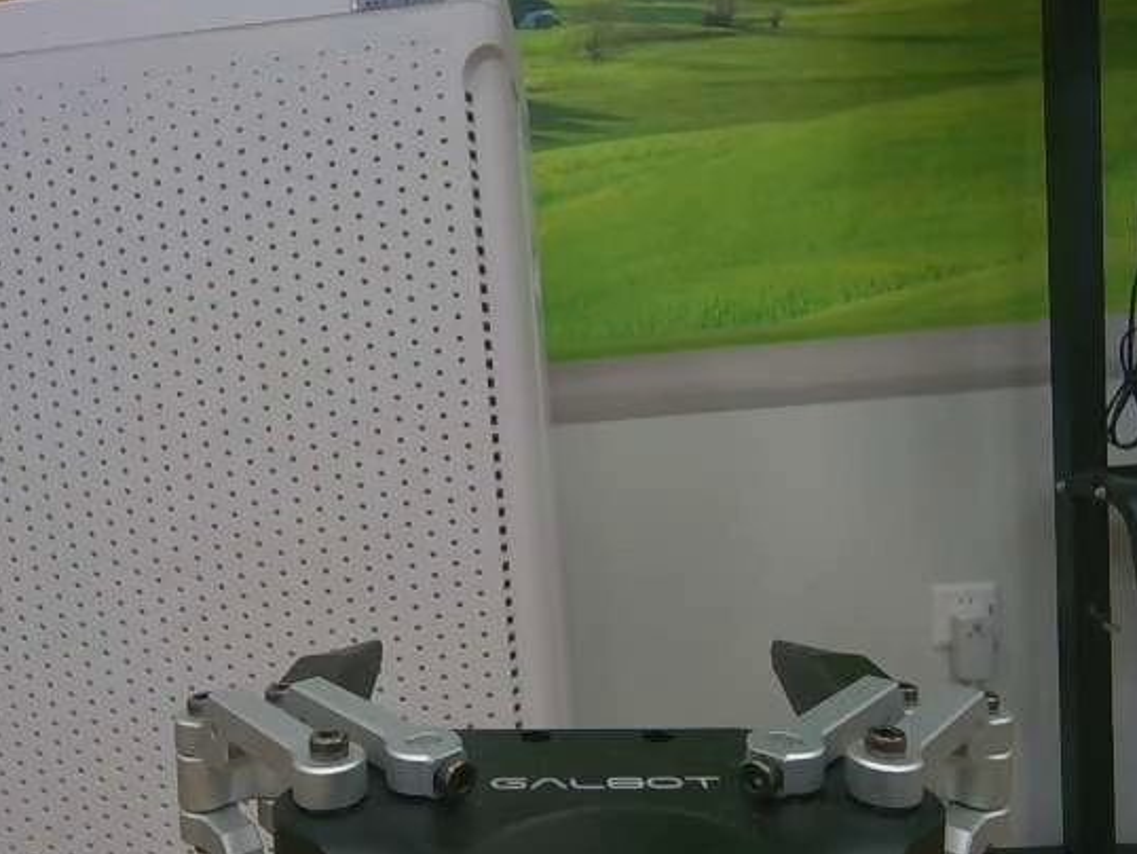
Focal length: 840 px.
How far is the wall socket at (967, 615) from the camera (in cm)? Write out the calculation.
True size ≈ 8.0 cm
Opposite edges: (933, 615), (996, 615)
Size in the image = 996 - 933 = 63 px
Depth = focal length · true size / size in the image = 840 · 8.0 / 63 = 106.7 cm
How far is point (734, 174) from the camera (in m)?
1.084
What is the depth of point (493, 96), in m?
0.612
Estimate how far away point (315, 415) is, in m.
0.628
